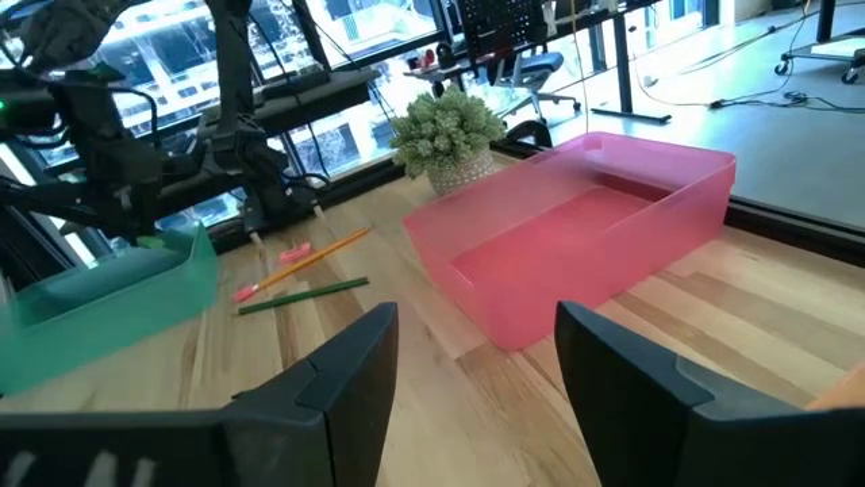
Lateral shift needed to align the end effector with the pink plastic bin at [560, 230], in centimeters? Number only. Positive means left.

-12

what's the forward distance to the dark green pencil from the fingertips along the tool axis
Measure in centimeters. Number only.

35

Relative to my fingertips, how far to the side is the dark green pencil, in centimeters? Number only. Count left as positive.

12

Distance the end effector must still advance to draw even with the pink plastic bin, in centimeters? Number only.

35

